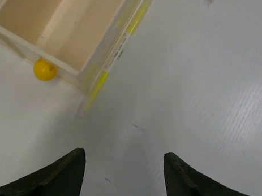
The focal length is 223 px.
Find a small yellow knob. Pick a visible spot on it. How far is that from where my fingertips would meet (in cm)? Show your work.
Where the fingertips would meet: pixel (123, 156), depth ≈ 14.9 cm
Small yellow knob: pixel (45, 69), depth ≈ 18.6 cm
Forward = object depth − fingertip depth = 18.6 − 14.9 = 3.7 cm
Right of the fingertips ≈ -6.7 cm
Down from the fingertips ≈ -6.9 cm
Total distance = √(forward² + right² + down²) = √(3.7² + (-6.7)² + (-6.9)²) = 10.3 cm
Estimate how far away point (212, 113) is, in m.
0.249
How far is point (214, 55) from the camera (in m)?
0.252
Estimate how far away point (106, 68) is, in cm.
23.4
